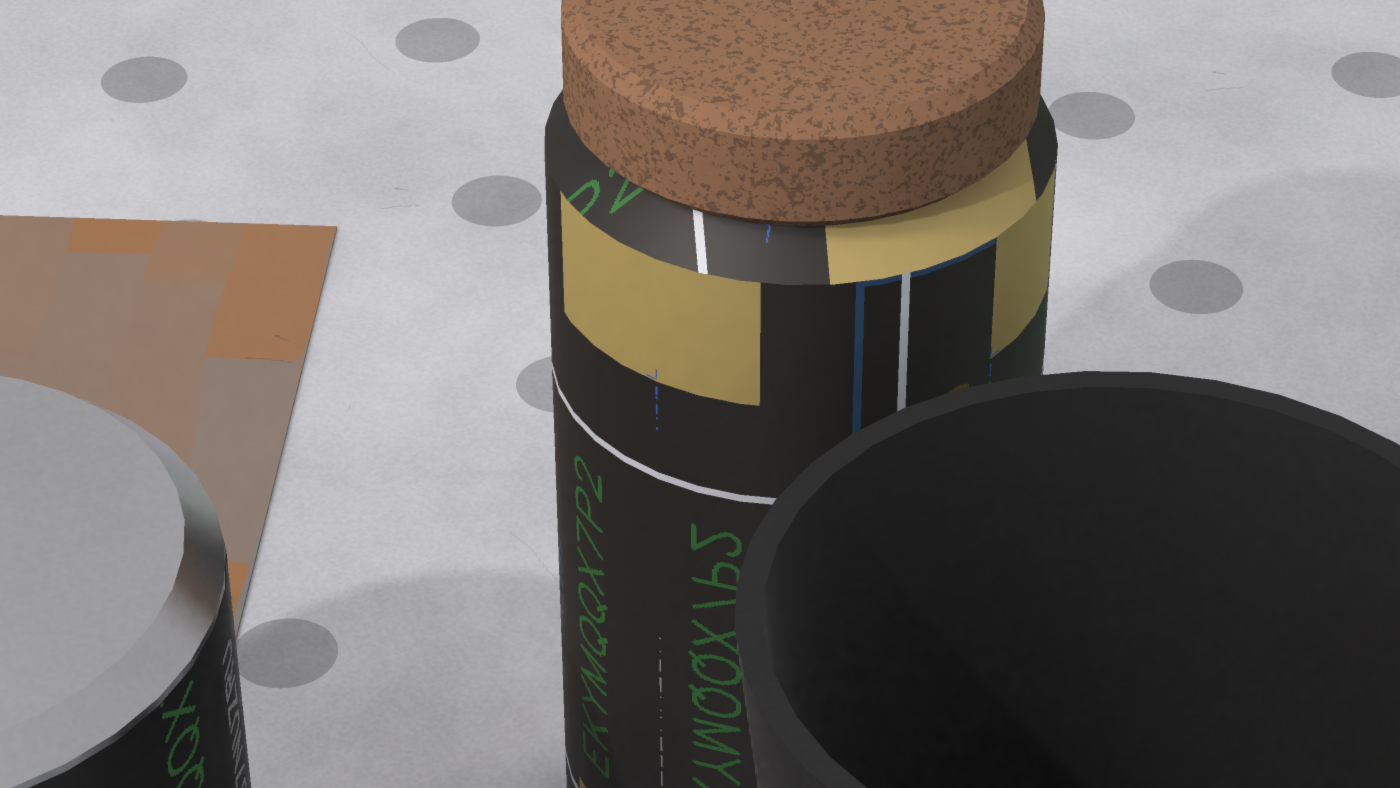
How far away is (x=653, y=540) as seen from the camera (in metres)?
0.45

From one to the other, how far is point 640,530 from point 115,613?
8.3cm

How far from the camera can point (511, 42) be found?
68.7 centimetres

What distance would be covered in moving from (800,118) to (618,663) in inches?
3.48

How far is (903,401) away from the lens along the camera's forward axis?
0.43 metres

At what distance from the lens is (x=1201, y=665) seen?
432 mm

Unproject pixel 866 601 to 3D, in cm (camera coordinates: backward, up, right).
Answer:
(-41.6, -2.3, 1.9)

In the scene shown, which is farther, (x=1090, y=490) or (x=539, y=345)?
(x=539, y=345)

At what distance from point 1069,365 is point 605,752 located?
0.506ft

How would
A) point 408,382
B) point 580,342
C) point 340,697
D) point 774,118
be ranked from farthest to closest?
point 408,382 → point 340,697 → point 580,342 → point 774,118

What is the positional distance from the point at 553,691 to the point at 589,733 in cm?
6.1

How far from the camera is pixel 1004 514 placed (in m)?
0.42

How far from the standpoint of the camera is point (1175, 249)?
633 mm

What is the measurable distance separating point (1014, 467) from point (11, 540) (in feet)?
0.36

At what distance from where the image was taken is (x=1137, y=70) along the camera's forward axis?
67.8 cm

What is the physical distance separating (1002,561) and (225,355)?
217 mm

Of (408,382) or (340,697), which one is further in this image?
(408,382)

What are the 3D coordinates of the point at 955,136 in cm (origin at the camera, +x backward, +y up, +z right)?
(-41.8, 2.9, 2.9)

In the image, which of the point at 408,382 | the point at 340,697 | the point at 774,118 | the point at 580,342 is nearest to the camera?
the point at 774,118

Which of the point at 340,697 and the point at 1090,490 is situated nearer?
the point at 1090,490

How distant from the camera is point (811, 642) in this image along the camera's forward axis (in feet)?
1.34

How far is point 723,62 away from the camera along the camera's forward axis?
1.382 feet

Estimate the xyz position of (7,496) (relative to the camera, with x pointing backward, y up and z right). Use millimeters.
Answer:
(-405, -11, -75)
